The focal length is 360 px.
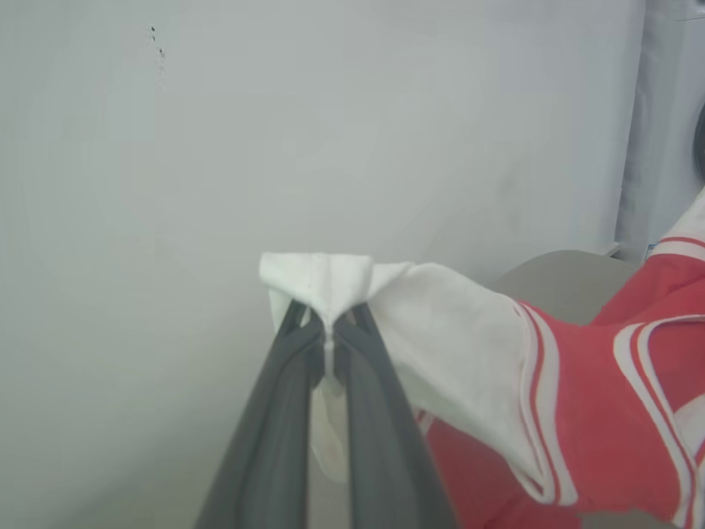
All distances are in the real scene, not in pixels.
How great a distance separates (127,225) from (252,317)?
0.24 meters

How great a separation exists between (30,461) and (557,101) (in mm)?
1139

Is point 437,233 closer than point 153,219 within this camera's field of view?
No

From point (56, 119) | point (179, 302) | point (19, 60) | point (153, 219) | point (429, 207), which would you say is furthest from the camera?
point (429, 207)

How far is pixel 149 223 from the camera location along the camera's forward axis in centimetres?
49.4

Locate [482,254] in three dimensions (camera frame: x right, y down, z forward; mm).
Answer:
(285, -23, 802)

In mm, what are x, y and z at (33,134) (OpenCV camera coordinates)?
(-359, -146, 377)

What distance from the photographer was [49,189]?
395mm

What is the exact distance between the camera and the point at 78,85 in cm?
38.8

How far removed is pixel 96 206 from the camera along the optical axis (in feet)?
1.47

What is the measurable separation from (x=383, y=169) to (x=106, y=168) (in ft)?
1.36

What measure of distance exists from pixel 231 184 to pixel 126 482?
0.43 meters

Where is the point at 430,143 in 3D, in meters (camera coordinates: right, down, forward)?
(0.142, -0.220, 0.652)

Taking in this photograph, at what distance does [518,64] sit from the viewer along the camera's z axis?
0.68 meters

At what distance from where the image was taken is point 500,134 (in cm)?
71.5

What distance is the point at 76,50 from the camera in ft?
1.19

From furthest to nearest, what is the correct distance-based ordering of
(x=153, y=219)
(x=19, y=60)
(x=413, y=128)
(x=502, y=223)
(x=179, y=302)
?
(x=502, y=223), (x=413, y=128), (x=179, y=302), (x=153, y=219), (x=19, y=60)

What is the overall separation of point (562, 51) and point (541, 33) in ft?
0.24

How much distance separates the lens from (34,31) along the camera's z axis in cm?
33.5

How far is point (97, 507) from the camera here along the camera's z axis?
0.43 meters

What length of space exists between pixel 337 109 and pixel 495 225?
0.44 m

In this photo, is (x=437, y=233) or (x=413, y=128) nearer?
(x=413, y=128)

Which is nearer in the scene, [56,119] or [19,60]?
[19,60]
